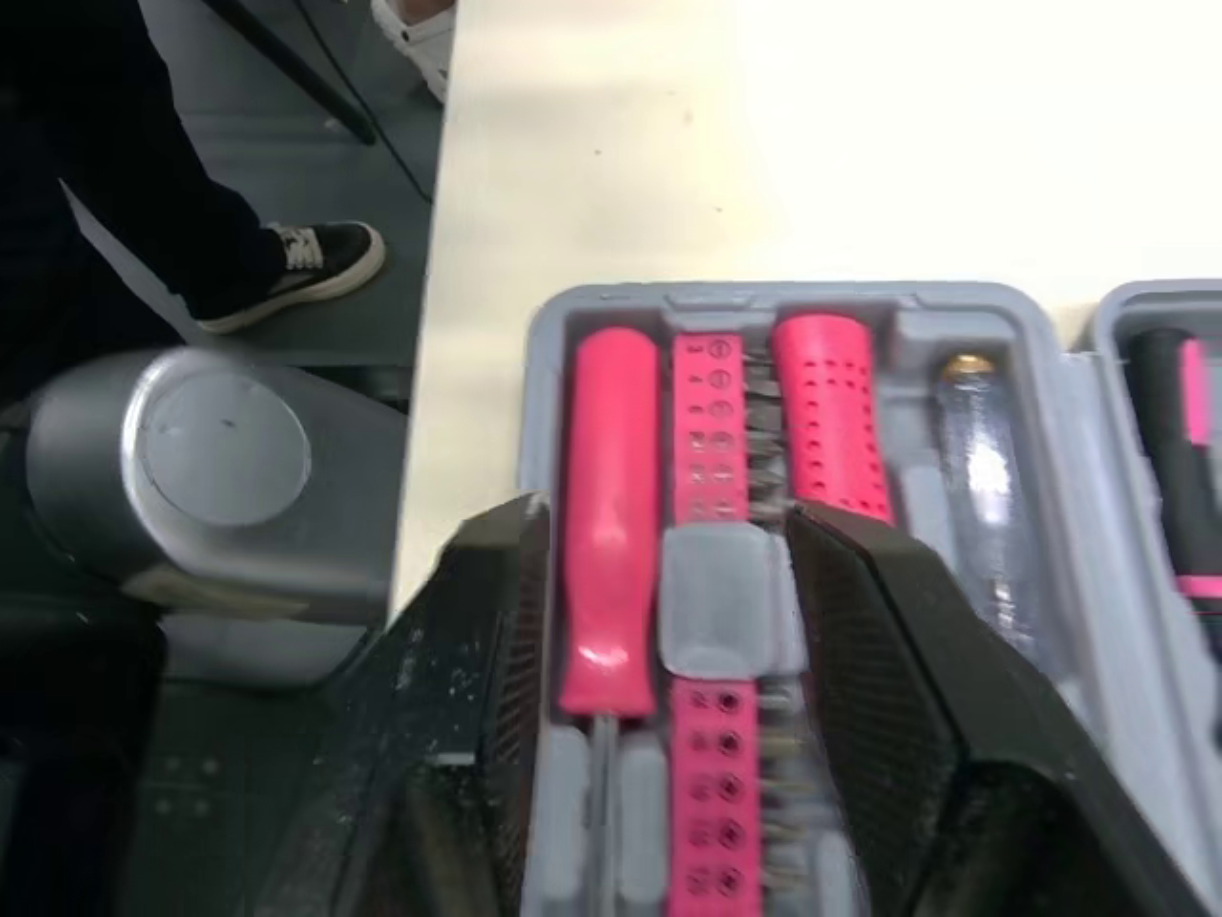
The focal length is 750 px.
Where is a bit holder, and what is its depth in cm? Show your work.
Pixel: (713, 591)
Edge pixels: (725, 522), (733, 678)
Size in the image = sqrt((733 - 725)^2 + (678 - 522)^2) = 156 px
True size ≈ 3.2 cm
Depth = focal length * true size / size in the image = 750 * 3.2 / 156 = 15.4 cm
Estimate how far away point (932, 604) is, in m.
0.068
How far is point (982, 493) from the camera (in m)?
0.163
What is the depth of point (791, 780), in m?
0.143
